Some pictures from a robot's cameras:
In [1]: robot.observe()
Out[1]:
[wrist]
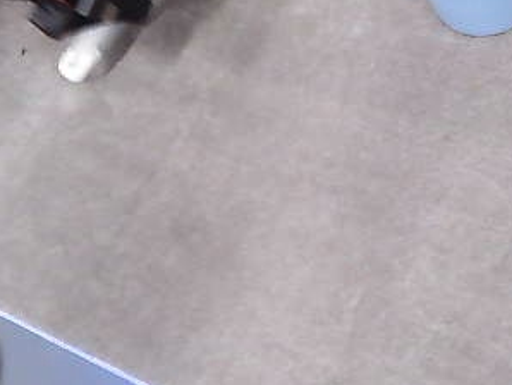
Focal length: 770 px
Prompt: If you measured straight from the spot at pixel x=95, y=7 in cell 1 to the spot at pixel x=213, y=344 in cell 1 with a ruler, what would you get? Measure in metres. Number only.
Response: 0.194

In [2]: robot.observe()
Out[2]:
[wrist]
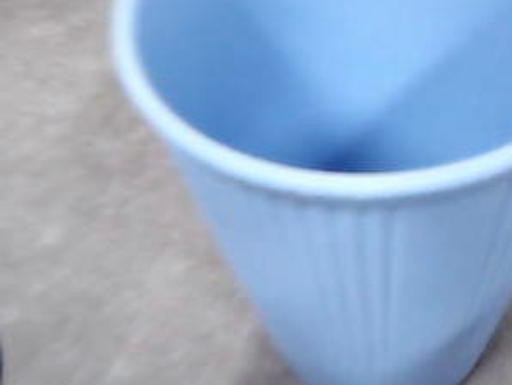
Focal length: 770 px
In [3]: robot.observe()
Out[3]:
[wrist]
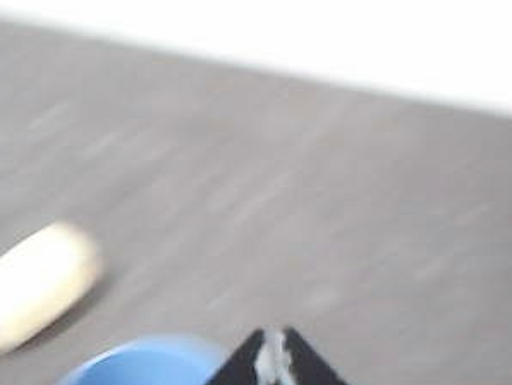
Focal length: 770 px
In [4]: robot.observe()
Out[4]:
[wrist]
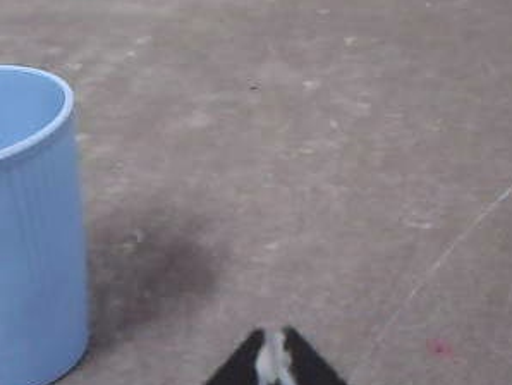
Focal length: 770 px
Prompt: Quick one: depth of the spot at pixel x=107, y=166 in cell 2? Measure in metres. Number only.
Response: 0.256

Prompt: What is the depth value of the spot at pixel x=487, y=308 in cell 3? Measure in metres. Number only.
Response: 0.533

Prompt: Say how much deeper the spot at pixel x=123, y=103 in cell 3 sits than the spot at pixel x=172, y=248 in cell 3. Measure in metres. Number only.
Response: 0.179

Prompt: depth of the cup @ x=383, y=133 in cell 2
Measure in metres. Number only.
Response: 0.186

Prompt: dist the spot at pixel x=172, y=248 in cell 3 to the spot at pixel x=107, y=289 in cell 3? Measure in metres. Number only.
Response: 0.063

